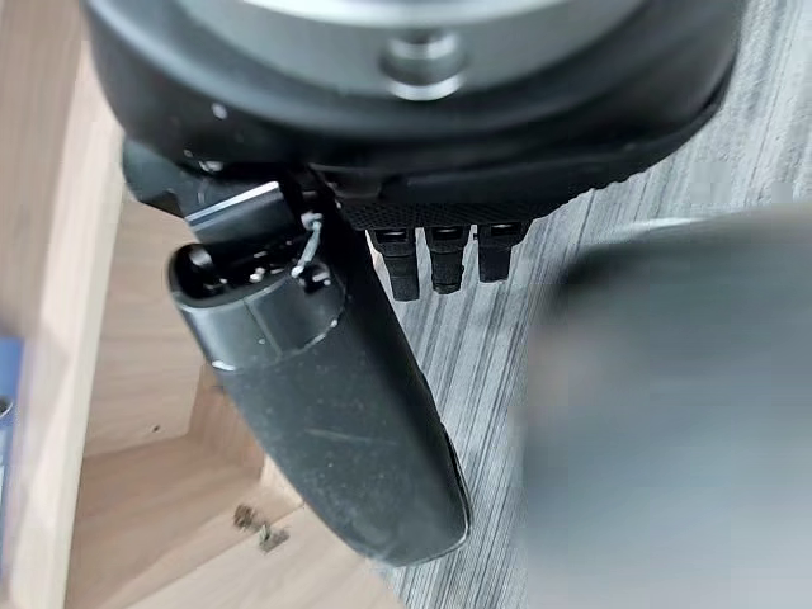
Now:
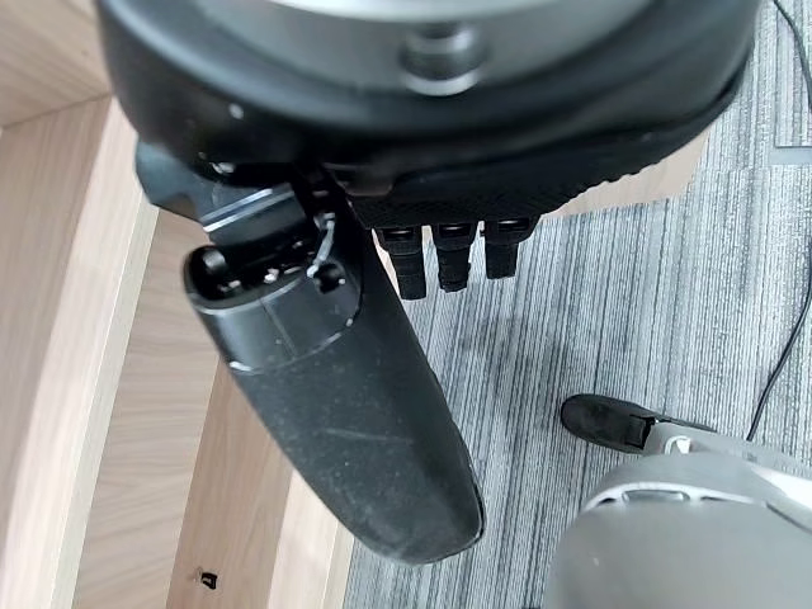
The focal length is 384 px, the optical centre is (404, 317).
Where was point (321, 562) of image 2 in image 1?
hidden
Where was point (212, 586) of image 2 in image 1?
hidden
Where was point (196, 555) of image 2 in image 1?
hidden
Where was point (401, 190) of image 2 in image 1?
on the gripper
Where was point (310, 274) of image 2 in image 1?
moved
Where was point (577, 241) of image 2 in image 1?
hidden
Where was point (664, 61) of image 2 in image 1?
on the gripper
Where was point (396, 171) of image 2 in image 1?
on the gripper
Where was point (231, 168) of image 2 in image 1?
on the gripper
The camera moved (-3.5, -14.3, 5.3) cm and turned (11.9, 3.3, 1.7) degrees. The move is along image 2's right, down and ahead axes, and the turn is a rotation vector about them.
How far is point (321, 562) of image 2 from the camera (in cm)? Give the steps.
Match in image 1: hidden, so can't triangulate
Estimated depth ≈ 58.7 cm
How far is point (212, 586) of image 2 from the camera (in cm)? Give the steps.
Match in image 1: hidden, so can't triangulate
Estimated depth ≈ 64.0 cm
